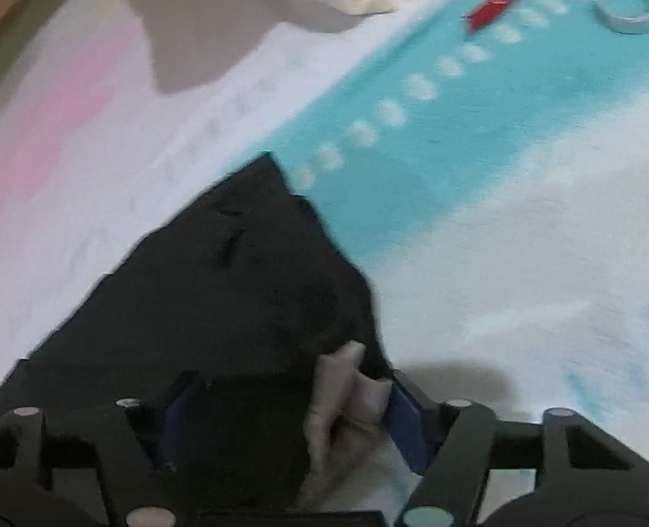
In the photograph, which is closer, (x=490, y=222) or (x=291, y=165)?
(x=490, y=222)

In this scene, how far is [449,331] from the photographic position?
16.3 cm

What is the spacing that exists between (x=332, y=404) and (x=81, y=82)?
478mm

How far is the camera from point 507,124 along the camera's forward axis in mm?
180

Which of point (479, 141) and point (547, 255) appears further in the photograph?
point (479, 141)

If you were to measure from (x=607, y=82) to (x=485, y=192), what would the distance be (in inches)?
3.03

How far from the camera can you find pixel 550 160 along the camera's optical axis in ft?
0.543

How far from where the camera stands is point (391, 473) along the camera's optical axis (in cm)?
14.9

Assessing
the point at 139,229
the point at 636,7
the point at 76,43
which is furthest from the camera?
the point at 76,43

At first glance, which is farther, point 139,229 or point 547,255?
point 139,229

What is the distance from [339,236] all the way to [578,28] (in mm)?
152

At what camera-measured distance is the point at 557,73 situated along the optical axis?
176mm

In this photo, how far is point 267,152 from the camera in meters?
0.227

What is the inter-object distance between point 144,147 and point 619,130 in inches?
11.45

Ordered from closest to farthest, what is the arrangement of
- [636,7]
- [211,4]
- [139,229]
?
[636,7]
[139,229]
[211,4]

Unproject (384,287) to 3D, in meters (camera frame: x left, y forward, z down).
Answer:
(-0.023, 0.182, 0.009)

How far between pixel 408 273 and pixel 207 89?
0.654 ft

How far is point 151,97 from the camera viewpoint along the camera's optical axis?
13.18 inches

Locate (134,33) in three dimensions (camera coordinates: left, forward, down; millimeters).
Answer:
(192, 416, -240)

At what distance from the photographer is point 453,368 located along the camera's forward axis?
6.18 inches

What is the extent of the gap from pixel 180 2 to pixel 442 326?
1.296 feet

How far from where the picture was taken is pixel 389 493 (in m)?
0.147

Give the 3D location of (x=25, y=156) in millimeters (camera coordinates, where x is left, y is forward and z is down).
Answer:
(345, 457, -128)
